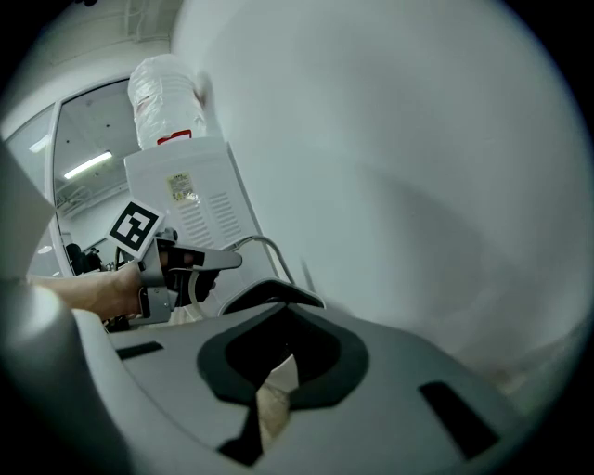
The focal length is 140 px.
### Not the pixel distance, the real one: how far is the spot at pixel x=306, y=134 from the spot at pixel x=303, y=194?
9.0 centimetres

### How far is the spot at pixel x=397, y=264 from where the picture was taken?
15.5 centimetres

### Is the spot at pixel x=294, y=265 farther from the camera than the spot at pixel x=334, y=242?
Yes

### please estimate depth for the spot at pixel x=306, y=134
17.2 centimetres

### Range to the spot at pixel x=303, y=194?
22.3 centimetres

